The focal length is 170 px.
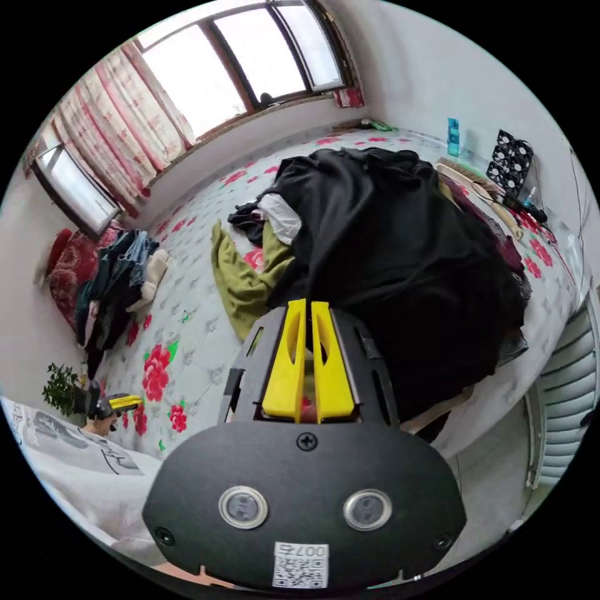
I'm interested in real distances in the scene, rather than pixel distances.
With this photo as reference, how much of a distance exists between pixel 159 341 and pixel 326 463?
0.66 metres

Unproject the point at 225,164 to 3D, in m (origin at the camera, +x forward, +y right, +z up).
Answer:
(1.129, -0.654, 1.227)

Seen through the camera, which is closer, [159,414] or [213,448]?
[213,448]

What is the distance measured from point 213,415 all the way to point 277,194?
0.56m

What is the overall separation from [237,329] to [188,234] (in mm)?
737

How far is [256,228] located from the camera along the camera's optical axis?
0.51 m

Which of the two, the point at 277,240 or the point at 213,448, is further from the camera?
the point at 277,240

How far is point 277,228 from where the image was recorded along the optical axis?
40.0 cm

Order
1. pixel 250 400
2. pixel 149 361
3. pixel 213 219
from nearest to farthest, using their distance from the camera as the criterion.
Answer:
pixel 250 400 → pixel 149 361 → pixel 213 219

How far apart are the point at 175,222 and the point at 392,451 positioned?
1.45m

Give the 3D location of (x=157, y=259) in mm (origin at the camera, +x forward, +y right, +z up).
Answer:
(632, -663, 215)

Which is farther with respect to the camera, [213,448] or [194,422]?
[194,422]

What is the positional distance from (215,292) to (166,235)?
92.3cm

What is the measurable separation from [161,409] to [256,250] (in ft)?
1.79

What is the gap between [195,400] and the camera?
0.33 meters

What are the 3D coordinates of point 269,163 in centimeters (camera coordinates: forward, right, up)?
(91.5, -20.6, 93.9)

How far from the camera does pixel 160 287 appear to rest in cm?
62.2

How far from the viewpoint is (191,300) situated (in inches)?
19.55

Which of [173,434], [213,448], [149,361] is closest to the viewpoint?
[213,448]

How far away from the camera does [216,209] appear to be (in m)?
0.78

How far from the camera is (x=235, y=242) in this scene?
552 millimetres

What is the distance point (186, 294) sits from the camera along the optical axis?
52.1cm

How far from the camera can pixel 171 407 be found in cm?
34.2
